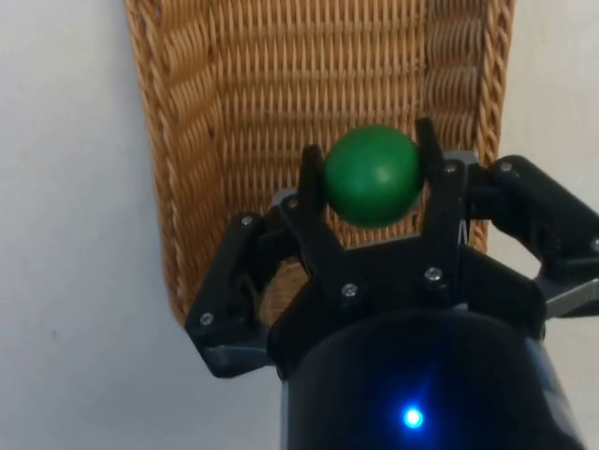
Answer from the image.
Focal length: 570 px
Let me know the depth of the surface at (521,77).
Roughly 35.4 cm.
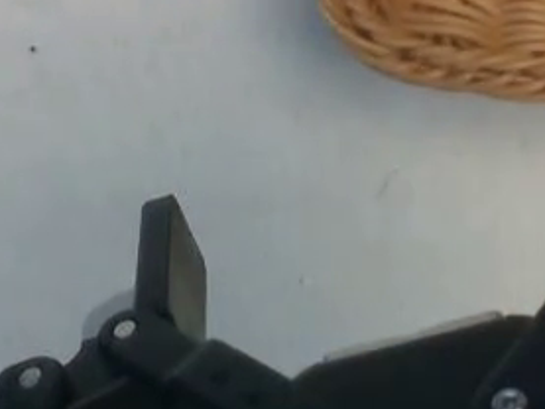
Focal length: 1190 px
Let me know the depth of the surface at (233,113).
Roughly 43.6 cm.
